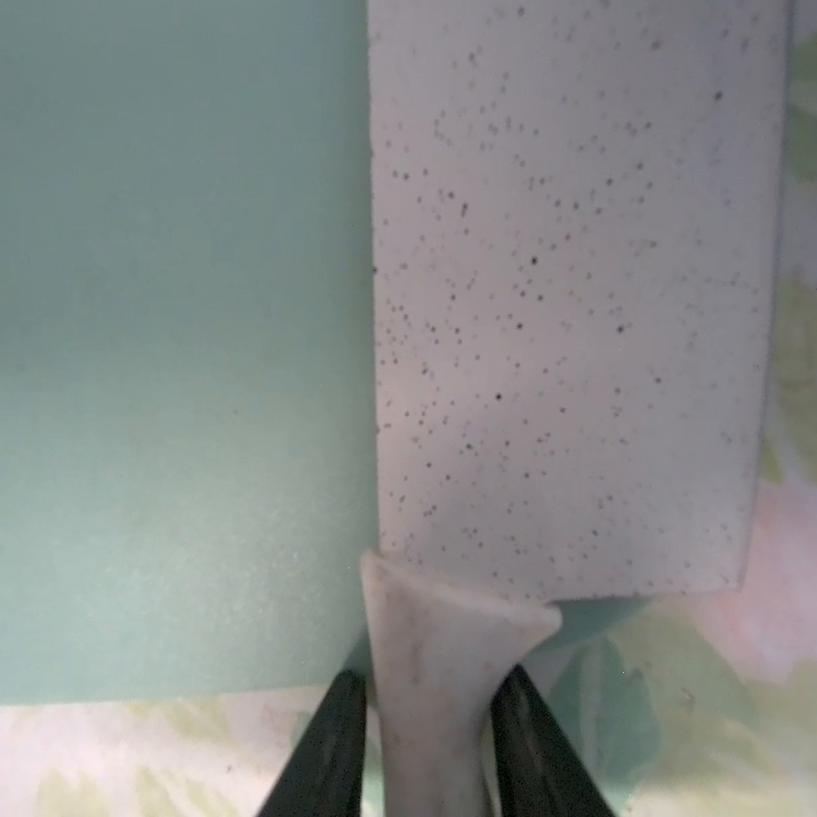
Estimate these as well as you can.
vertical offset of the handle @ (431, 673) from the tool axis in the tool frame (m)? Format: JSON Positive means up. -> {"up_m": 0.014}
